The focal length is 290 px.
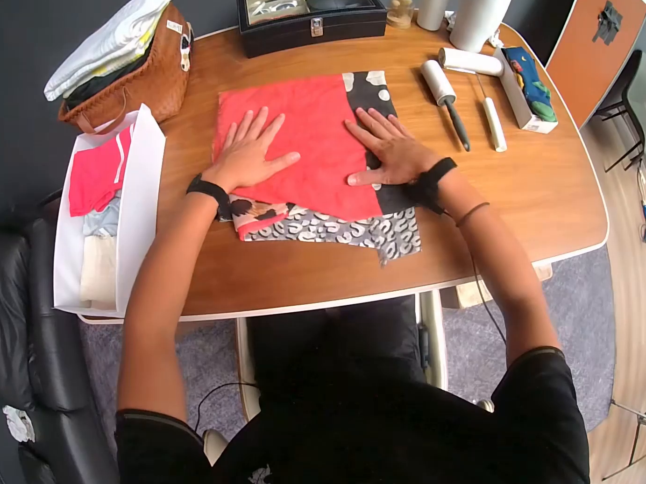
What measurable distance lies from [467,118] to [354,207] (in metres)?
0.322

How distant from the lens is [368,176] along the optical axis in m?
0.462

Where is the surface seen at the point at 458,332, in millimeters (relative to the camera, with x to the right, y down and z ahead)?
(597, 393, 1113)

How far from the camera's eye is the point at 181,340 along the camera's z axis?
1.179 meters

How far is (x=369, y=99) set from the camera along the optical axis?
0.512 m

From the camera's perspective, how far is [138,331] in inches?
10.77

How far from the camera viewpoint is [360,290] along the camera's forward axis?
1.506 ft

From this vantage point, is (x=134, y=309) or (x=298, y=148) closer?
(x=134, y=309)

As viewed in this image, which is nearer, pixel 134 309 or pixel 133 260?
pixel 134 309

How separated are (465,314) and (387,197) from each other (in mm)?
927

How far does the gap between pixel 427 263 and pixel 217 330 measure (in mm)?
1050

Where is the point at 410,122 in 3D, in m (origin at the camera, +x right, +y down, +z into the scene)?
(0.170, -0.231, 0.499)

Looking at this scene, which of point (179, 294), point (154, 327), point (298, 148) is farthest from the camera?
point (298, 148)

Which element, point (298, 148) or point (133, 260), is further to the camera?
point (298, 148)

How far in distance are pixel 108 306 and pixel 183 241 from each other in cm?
30.6

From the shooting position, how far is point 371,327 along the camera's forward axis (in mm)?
581

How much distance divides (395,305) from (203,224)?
419 mm

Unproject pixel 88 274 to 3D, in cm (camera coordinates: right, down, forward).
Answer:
(-48.8, 6.5, 44.8)

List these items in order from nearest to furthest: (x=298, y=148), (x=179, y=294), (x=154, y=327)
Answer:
(x=154, y=327), (x=179, y=294), (x=298, y=148)

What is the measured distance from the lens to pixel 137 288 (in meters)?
0.302

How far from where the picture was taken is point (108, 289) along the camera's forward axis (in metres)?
0.447

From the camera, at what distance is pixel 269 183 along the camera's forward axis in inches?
18.86

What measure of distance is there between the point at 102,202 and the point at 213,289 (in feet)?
0.973
